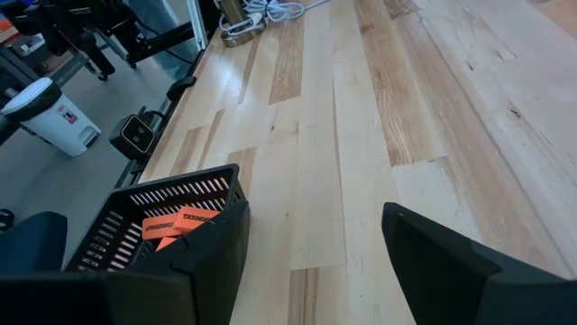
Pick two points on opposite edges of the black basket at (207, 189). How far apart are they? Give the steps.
Actual size ≈ 16.1 cm
Opposite edges: (74, 254), (235, 164)
Size in the image = √((235 - 74)² + (254 - 164)²) = 184 px
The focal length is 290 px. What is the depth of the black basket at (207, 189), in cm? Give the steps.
Depth = focal length × actual size / size in the image = 290 × 16.1 / 184 = 25.4 cm
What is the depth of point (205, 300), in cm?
6.6
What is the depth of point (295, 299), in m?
0.205
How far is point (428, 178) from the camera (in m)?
0.228
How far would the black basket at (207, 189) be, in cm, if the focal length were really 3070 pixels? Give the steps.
Depth = focal length × actual size / size in the image = 3070 × 16.1 / 184 = 268.6 cm
